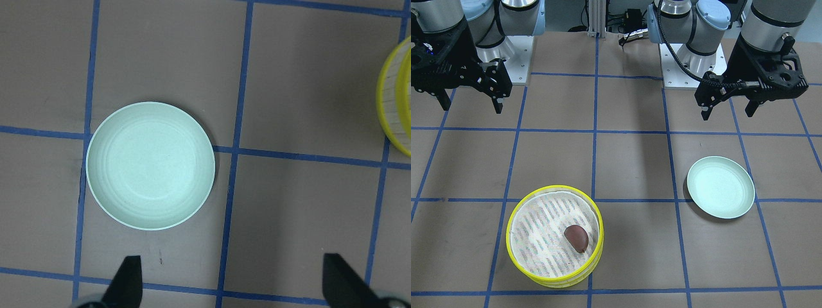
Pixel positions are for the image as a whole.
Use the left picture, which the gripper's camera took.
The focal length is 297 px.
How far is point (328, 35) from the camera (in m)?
0.471
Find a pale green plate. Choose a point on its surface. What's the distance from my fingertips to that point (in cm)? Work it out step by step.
Where the fingertips would meet: at (229, 261), depth: about 16.0 cm
Pale green plate: at (151, 166), depth: about 48.5 cm
Ahead = object depth - fingertip depth = 48.5 - 16.0 = 32.5 cm
Right of the fingertips: about -10.5 cm
Down from the fingertips: about -3.7 cm
Total distance = sqrt(ahead^2 + right^2 + down^2) = sqrt(32.5^2 + (-10.5)^2 + (-3.7)^2) = 34.4 cm
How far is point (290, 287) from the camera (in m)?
0.499
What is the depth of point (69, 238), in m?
0.498
